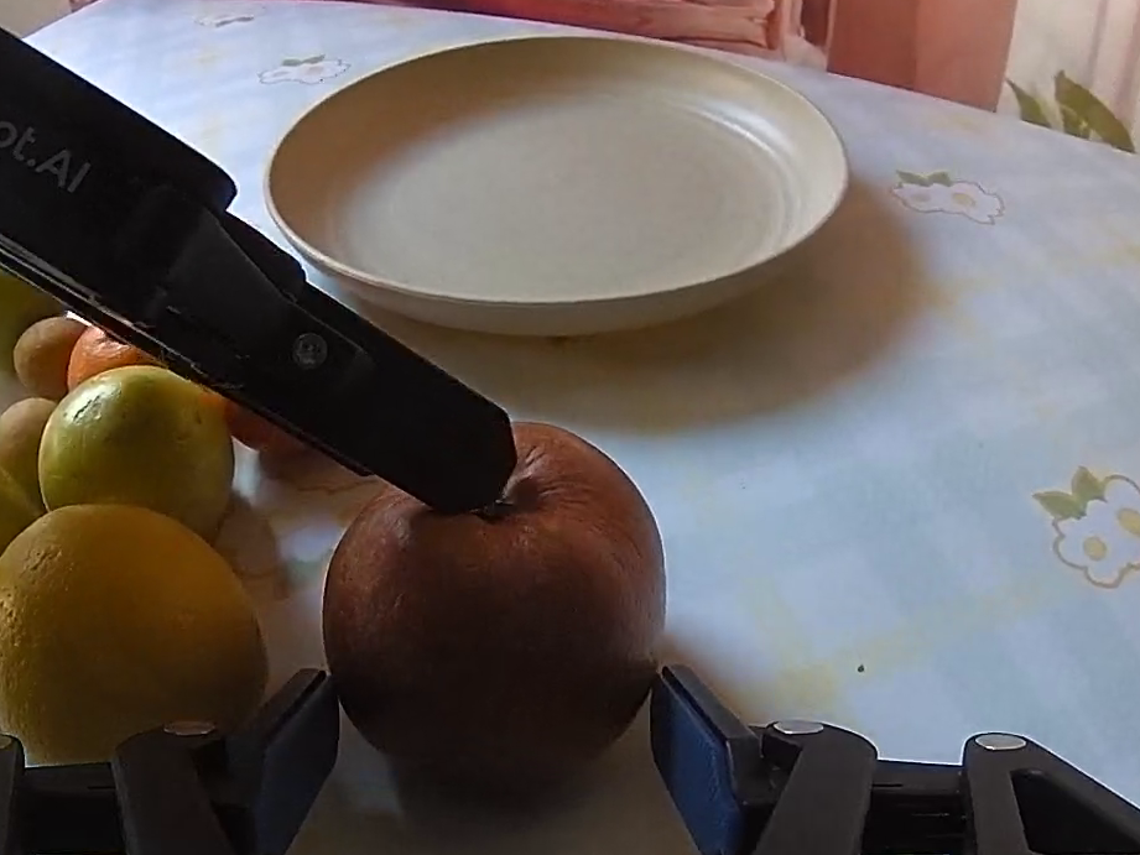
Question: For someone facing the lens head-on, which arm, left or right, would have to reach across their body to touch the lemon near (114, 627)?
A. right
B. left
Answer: B

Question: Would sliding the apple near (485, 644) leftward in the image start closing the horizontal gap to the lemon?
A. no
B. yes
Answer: B

